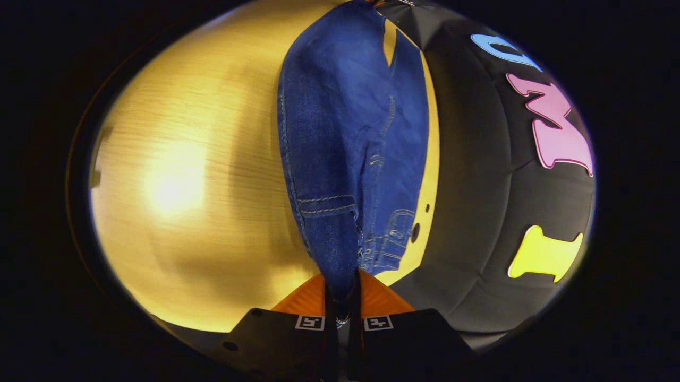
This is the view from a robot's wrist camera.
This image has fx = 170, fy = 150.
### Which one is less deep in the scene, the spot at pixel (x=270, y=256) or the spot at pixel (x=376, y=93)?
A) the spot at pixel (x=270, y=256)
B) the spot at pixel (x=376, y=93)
A

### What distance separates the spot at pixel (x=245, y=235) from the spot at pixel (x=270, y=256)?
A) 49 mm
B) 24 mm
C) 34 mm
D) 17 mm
C

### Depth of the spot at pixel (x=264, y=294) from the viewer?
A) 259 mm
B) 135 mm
B

